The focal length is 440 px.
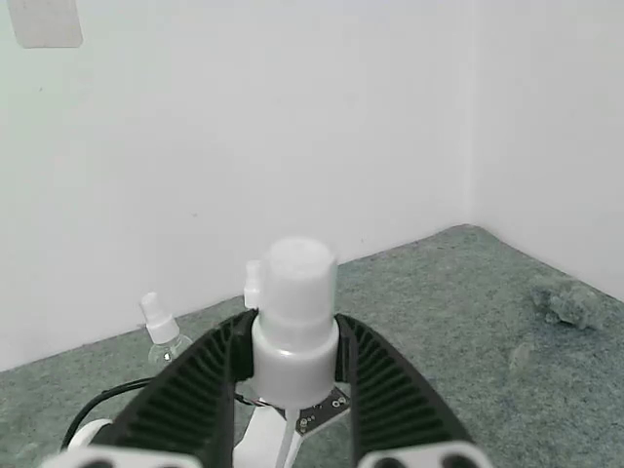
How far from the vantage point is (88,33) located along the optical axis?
407 millimetres

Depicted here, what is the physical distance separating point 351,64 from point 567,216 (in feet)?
1.075

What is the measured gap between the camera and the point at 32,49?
39.8 centimetres

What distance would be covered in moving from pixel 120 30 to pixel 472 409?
0.472 meters

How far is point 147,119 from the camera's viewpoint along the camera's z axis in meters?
0.454

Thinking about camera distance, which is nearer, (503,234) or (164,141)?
(164,141)

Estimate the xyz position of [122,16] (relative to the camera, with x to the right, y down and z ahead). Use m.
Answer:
(-0.174, -0.201, 0.413)

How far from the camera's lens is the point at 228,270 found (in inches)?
21.98

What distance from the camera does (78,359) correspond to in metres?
0.497

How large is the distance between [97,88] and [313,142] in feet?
0.784

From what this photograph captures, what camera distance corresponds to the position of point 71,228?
470 millimetres

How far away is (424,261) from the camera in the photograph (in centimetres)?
59.1

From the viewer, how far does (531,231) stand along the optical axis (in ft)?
1.991

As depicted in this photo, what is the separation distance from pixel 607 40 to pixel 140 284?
1.867 feet

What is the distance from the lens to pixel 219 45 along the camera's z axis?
45.4 cm

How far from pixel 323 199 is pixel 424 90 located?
0.625 feet

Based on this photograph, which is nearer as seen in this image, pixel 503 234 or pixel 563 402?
pixel 563 402

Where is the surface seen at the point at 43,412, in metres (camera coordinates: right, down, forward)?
(-0.260, 0.178, 0.432)

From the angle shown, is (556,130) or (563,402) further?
(556,130)

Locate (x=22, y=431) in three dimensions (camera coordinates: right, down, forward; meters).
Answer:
(-0.270, 0.189, 0.414)

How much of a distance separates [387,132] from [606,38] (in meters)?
0.246
